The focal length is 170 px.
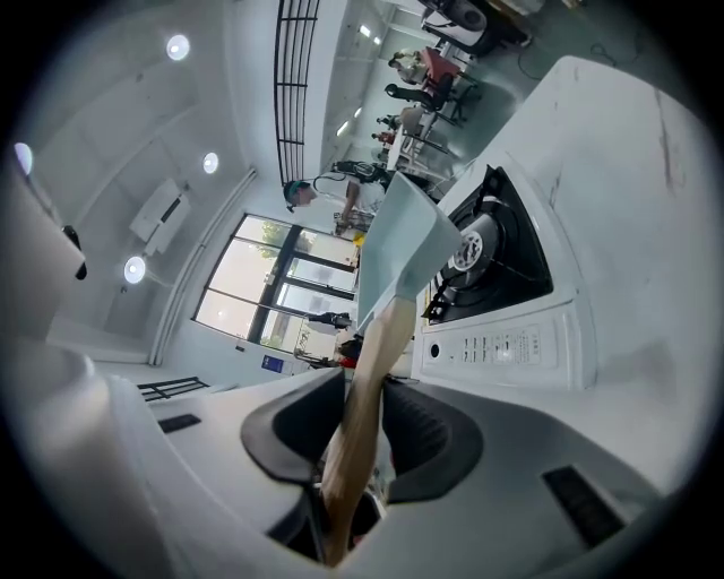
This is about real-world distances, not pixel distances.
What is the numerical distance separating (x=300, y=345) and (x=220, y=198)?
491.2cm

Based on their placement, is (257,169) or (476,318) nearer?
(476,318)

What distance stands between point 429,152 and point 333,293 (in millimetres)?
3975

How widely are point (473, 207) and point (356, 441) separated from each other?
0.366m

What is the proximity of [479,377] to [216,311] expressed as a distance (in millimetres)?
5233

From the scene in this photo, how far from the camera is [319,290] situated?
4.527 m

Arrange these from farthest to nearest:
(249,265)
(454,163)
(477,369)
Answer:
(249,265) > (454,163) > (477,369)

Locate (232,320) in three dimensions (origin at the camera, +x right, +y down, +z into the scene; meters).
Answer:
(-3.293, 0.870, 3.648)

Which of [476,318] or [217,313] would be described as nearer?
[476,318]

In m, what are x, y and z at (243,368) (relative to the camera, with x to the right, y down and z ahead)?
(-2.791, 1.921, 3.292)

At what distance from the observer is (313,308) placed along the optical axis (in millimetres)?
4341

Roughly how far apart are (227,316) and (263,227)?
2.802m

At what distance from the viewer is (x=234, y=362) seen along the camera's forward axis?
3.268 metres

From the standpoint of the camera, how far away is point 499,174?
0.687ft

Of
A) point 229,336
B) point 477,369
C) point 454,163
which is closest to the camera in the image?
point 477,369

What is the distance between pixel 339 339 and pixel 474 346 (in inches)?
155.50

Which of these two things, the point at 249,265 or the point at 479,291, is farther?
the point at 249,265

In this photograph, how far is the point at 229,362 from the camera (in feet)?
10.580

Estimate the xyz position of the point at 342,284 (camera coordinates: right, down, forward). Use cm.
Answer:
(-58.4, -4.9, 472.6)

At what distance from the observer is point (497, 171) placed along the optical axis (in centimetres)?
21.2

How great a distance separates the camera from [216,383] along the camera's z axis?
2.942m

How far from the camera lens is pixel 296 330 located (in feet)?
13.207

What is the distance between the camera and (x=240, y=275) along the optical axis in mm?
4077
